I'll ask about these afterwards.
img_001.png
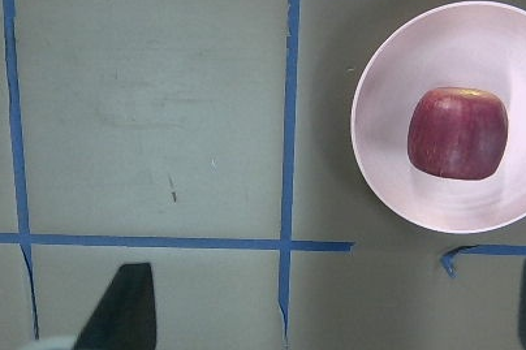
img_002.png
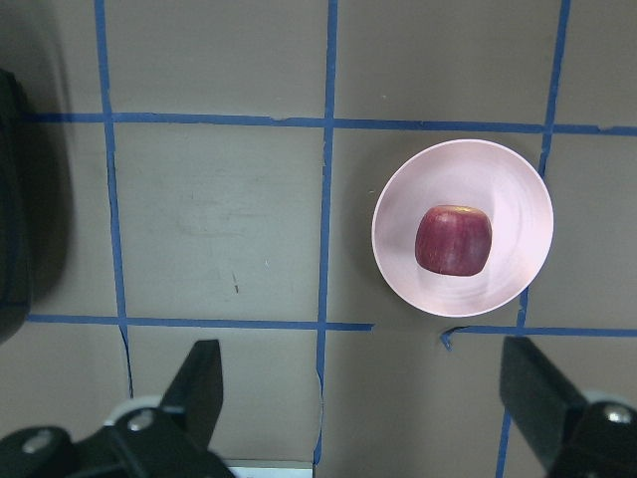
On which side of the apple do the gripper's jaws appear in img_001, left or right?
left

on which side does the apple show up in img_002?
right

